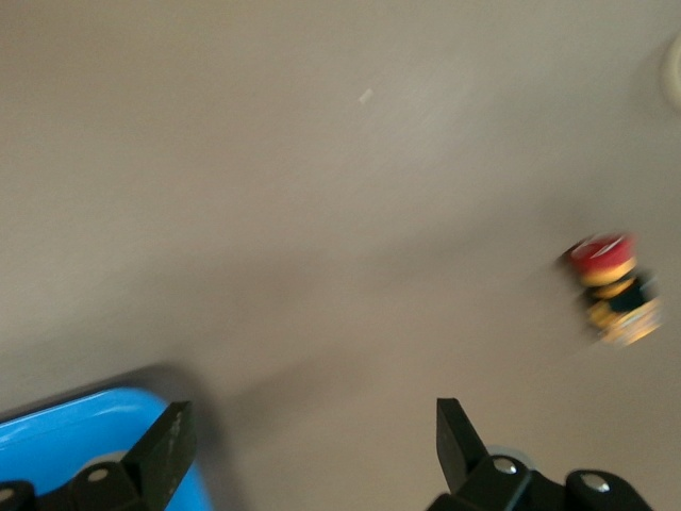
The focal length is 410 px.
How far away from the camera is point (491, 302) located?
31.9 centimetres

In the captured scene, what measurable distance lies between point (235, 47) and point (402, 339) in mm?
241

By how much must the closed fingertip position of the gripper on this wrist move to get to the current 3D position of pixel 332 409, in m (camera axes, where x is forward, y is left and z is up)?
(0.151, -0.003, -0.057)

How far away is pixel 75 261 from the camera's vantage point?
283mm

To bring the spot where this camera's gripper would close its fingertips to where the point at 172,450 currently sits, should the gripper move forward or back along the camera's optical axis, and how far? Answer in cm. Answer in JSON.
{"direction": "back", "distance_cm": 3.5}

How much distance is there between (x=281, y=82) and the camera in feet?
0.94

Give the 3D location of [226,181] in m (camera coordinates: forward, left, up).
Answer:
(0.289, 0.082, 0.053)

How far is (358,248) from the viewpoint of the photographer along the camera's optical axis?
0.997 feet

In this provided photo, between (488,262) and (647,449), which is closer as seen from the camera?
(488,262)

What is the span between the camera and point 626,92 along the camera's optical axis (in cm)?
31.3

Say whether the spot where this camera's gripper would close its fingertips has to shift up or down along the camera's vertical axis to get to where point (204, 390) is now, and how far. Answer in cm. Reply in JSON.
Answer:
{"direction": "down", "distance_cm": 3.8}

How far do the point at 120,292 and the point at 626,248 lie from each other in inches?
14.26

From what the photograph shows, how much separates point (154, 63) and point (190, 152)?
63 millimetres

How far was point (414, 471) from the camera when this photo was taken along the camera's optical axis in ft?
1.08

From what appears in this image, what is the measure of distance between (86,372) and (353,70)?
0.29 m

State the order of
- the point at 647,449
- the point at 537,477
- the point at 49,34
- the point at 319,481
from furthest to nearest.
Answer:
the point at 647,449 > the point at 319,481 > the point at 49,34 > the point at 537,477

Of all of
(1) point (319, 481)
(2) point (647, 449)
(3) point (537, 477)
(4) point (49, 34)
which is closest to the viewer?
(3) point (537, 477)

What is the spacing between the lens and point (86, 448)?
11.58 inches

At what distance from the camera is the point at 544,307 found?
324mm

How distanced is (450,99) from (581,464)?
1.043 ft

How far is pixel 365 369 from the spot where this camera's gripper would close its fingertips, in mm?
156

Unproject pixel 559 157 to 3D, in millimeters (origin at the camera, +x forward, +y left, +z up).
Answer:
(313, -166, 77)

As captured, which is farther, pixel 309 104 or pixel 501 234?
pixel 501 234

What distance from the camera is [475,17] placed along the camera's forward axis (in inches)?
11.61

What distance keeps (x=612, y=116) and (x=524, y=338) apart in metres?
0.18

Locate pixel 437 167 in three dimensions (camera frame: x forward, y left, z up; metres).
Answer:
(0.304, -0.070, 0.066)

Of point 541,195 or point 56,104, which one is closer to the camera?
point 56,104
